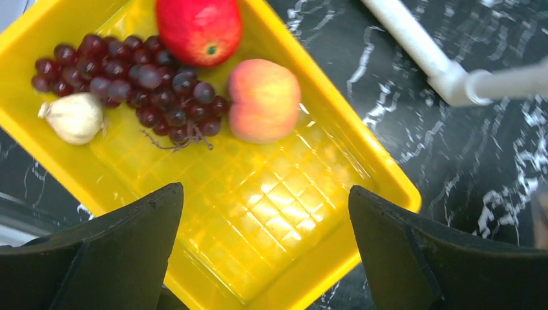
object width the peach at column 263, row 84: 6.2 centimeters
